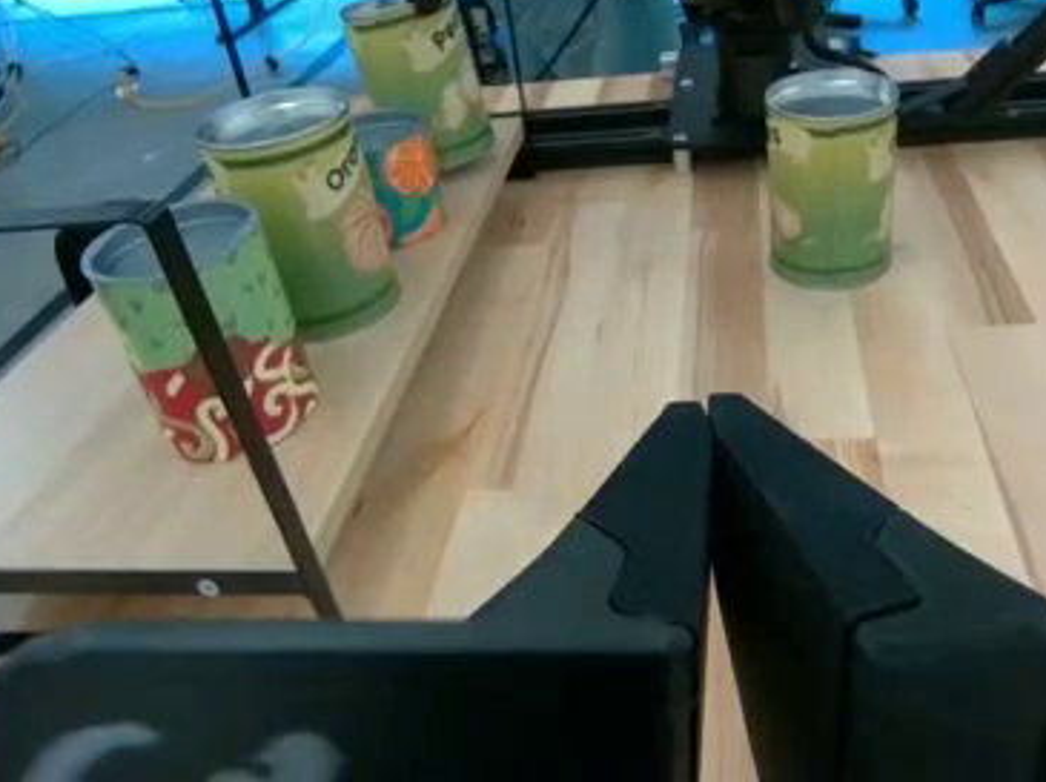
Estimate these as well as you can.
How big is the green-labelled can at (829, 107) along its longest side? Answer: about 115 millimeters
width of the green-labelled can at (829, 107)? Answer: about 63 millimeters
